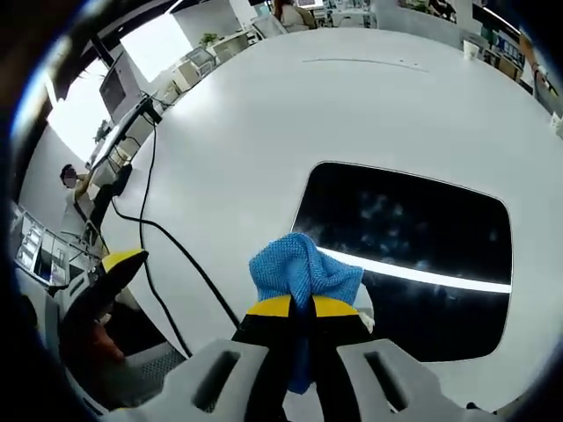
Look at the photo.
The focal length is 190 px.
- Looking at this photo, is point x=379, y=120 farther from the camera than point x=427, y=231? Return a boolean.
- true
- Need to know how much deeper point x=142, y=181 is than point x=303, y=279.
- about 21cm
- What's nearer the camera in this picture, point x=265, y=152 or the blue cloth at x=303, y=267?
- the blue cloth at x=303, y=267
- Judge whether point x=219, y=324 lies more than 20cm away from the camera. Return a boolean.
- false
- Estimate the camera's range to point x=323, y=305.
- about 9cm
- distance the blue cloth at x=303, y=267 and point x=219, y=324
- about 11cm
